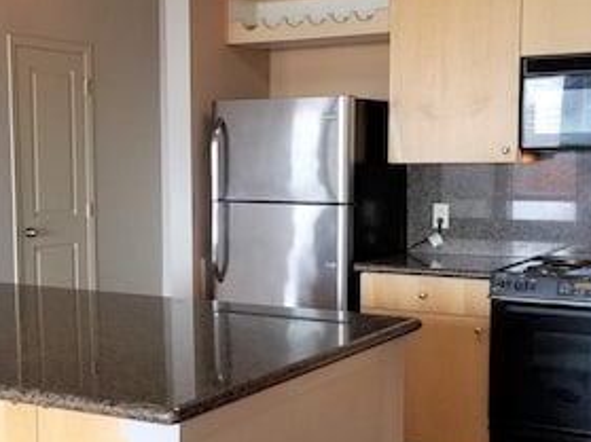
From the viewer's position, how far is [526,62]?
4.05 metres

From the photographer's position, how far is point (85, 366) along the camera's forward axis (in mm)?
1982

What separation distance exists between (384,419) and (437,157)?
193cm

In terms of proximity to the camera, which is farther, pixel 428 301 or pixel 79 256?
pixel 79 256

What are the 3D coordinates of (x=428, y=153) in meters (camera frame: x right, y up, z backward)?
(0.55, 0.28, -4.26)

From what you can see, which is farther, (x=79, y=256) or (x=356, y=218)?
(x=79, y=256)

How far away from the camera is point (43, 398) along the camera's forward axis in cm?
179

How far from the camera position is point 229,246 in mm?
4637

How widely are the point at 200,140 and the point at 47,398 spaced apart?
303 cm

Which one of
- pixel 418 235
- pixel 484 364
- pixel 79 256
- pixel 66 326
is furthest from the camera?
pixel 79 256

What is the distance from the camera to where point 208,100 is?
478 centimetres

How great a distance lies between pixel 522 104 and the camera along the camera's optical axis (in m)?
4.07

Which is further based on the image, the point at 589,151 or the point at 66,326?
the point at 589,151

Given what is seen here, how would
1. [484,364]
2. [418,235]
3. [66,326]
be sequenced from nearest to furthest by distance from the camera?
[66,326] → [484,364] → [418,235]

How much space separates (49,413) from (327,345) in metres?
0.61

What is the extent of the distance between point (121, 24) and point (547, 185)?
109 inches

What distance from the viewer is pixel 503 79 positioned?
410cm

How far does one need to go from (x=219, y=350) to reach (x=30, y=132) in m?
3.48

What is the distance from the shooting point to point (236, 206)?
4.60 metres

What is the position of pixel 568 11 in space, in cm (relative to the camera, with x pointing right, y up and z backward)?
(103, 79, -395)

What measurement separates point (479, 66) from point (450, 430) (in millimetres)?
1452

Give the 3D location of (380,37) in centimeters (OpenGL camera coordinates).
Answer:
(39, 85, -476)
